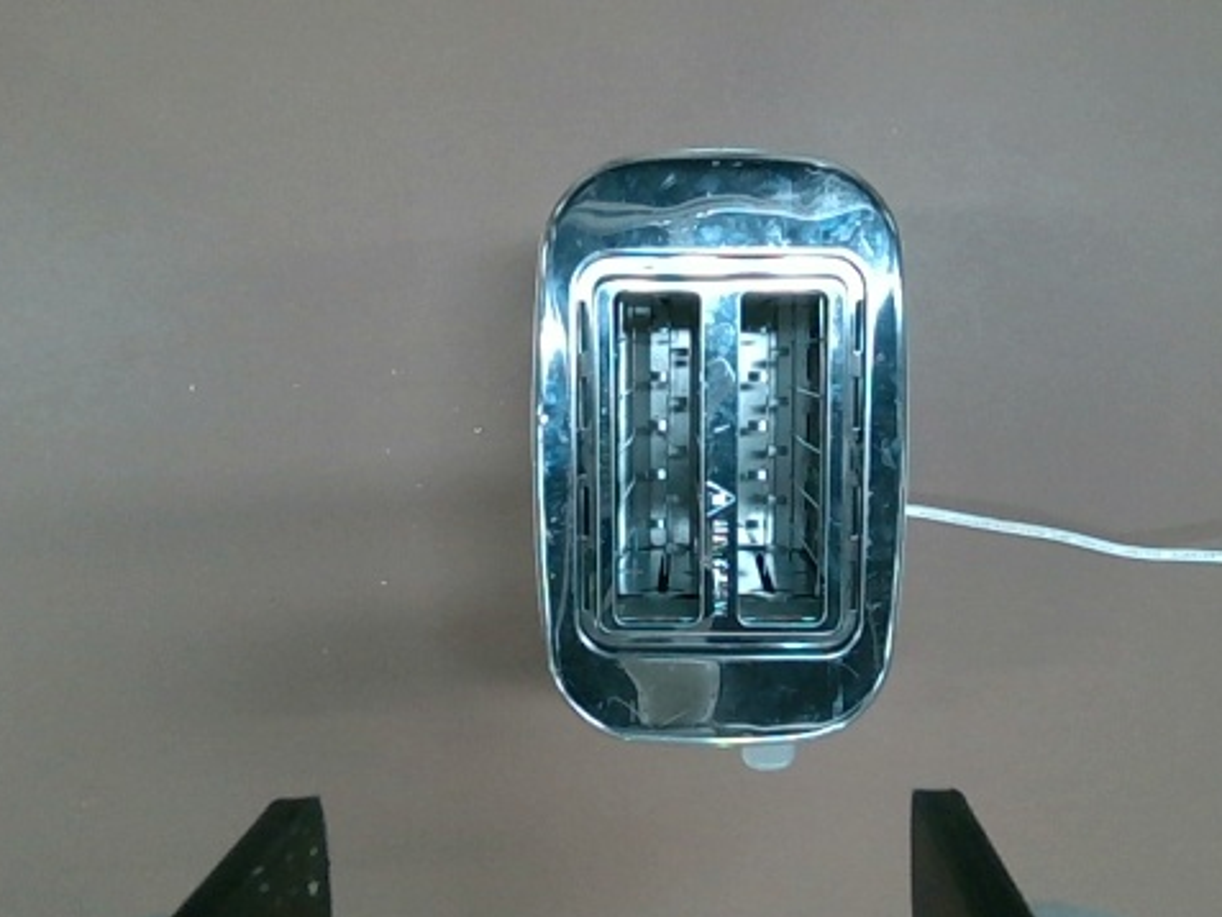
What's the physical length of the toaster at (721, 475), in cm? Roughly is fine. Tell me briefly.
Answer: close to 24 cm
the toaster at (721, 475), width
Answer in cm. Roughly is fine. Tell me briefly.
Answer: It measures about 15 cm.
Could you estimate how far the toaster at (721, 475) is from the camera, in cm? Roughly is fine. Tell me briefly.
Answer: About 41 cm.
